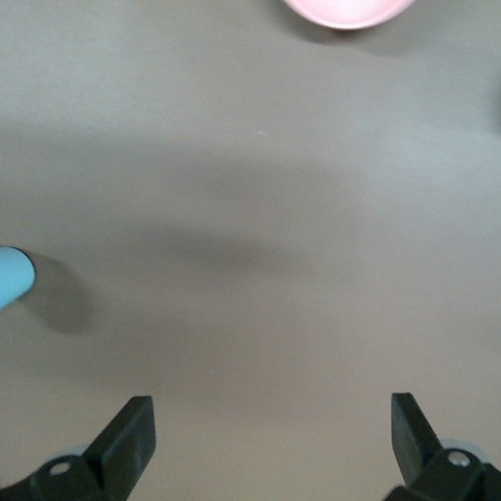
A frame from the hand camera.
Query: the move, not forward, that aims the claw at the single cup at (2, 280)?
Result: 29.4 cm to the left, 0.2 cm up
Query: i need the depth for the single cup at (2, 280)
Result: ~41.2 cm
